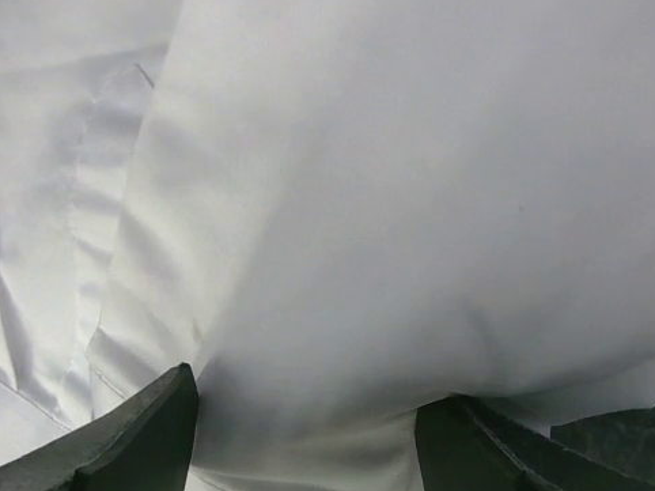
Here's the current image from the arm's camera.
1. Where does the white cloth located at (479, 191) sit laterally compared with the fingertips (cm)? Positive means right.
3.7
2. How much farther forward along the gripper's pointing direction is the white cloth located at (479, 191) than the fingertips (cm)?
1.5
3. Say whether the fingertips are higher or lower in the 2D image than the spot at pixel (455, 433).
higher
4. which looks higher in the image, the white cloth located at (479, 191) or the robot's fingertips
the white cloth located at (479, 191)
